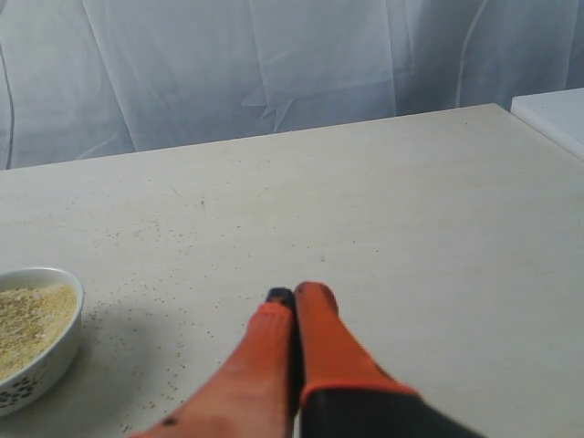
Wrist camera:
Question: how far away is the bowl at pixel (41, 351) from the camera in this shot
Reply in plain English.
Answer: 31.2 cm, roughly.

Question: how far away is the spot at pixel (30, 335) from the camera in this shot
Reply in plain English.
Answer: 33.0 cm, roughly.

Question: how far away is the spot at pixel (31, 364) from the camera in this shot
Reply in plain English.
Answer: 28.1 cm, roughly.

Question: how far away is the spot at pixel (523, 387) from the camera in this shot
Reply in plain English.
Answer: 29.5 cm, roughly.

Question: how far away is the spot at pixel (512, 210) from the camera in this shot
Reply in plain English.
Answer: 46.2 cm, roughly.

Question: how far away is the spot at pixel (360, 172) from the camera in this shot
Reply in plain English.
Answer: 56.1 cm, roughly.

Question: Depth reading at the spot at pixel (49, 167)? Reply in plain English.
Answer: The camera is 66.5 cm from the spot at pixel (49, 167).

